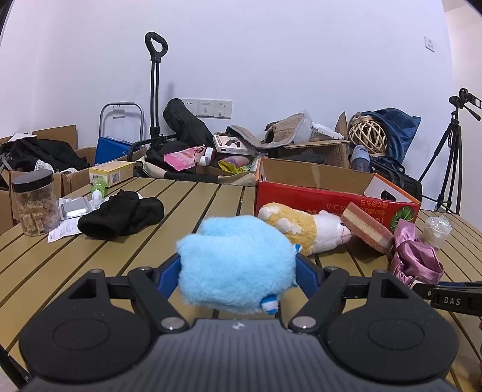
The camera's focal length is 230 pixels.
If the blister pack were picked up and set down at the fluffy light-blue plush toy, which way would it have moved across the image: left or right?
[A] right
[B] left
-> [A] right
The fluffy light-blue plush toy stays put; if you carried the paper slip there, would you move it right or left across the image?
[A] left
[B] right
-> [B] right
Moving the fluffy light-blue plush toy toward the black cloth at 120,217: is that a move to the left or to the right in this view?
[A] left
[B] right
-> [A] left
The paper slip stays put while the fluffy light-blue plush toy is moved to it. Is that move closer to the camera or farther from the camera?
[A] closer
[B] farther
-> [B] farther
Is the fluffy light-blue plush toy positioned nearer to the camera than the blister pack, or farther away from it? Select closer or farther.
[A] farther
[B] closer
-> [B] closer
